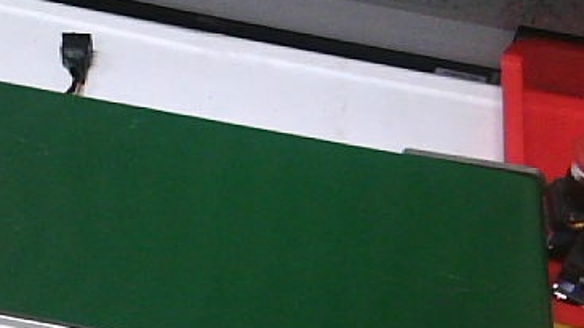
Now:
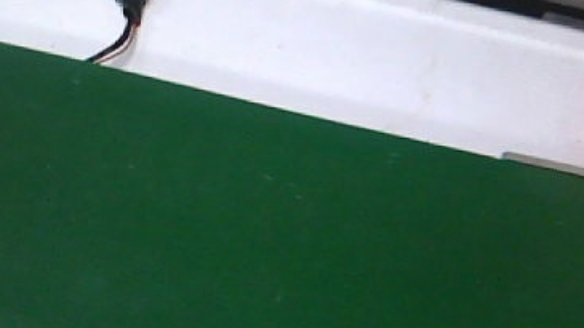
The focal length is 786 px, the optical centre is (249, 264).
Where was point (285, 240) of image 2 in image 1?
[220, 219]
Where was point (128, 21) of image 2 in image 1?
[74, 79]
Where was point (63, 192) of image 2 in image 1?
[20, 187]
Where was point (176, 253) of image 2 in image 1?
[124, 231]
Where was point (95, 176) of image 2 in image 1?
[48, 174]
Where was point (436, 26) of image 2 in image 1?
[344, 79]
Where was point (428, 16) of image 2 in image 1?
[336, 72]
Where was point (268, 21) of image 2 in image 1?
[198, 77]
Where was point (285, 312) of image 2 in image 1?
[223, 274]
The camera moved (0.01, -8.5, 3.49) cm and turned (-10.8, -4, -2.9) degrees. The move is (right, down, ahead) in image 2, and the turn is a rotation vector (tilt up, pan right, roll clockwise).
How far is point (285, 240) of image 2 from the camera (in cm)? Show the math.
Match in image 1: (220, 219)
Lens distortion: small
Corrected for the turn = (220, 219) rotated by (10.8, 4, 2.9) degrees = (281, 67)
Shift in y = 67 - 240 = -173 px
Pixels from centre = 67 - 264 = -197 px
Depth = (focal length * move down - pixels from centre * move ahead) / shift = (786 * (-8.5) - (-197) * 3.49) / (-173) = (-6681 - (-687.53)) / (-173) = -5993.47 / (-173) = 34.6 cm
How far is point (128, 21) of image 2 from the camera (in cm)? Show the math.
Match in image 1: (74, 79)
Lens distortion: small
Corrected for the turn = (74, 79) rotated by (10.8, 4, 2.9) degrees = (135, -91)
Shift in y = -91 - 21 = -112 px
Pixels from centre = -91 - 264 = -355 px
Depth = (focal length * move down - pixels from centre * move ahead) / shift = (786 * (-8.5) - (-355) * 3.49) / (-112) = (-6681 - (-1238.95)) / (-112) = -5442.05 / (-112) = 48.6 cm
